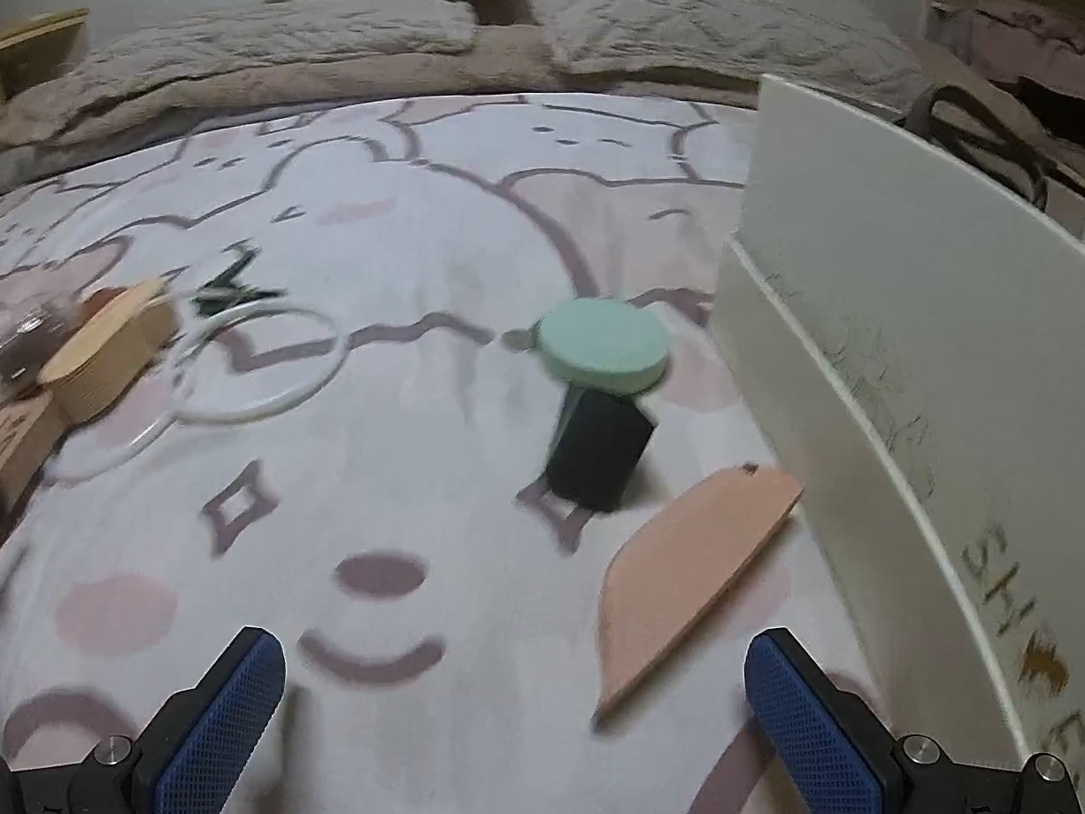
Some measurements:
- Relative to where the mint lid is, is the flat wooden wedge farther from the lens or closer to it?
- Closer.
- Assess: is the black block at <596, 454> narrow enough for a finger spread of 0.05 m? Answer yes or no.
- Yes.
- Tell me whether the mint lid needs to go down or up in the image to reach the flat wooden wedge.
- Down.
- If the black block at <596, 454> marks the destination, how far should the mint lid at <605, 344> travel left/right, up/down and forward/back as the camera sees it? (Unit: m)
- Left 0.010 m, then down 0.042 m, then back 0.041 m.
